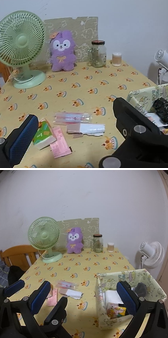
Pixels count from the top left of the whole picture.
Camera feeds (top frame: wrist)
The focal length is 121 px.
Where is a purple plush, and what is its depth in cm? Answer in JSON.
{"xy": [63, 51], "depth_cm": 60.3}
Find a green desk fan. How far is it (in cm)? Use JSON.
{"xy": [19, 46], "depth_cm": 37.2}
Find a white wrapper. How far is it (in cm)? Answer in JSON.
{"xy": [85, 128], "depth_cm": 27.7}
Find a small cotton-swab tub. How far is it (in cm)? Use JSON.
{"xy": [116, 59], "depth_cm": 66.6}
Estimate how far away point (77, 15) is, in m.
0.62
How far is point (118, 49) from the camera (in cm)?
77.4
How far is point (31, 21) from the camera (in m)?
0.38
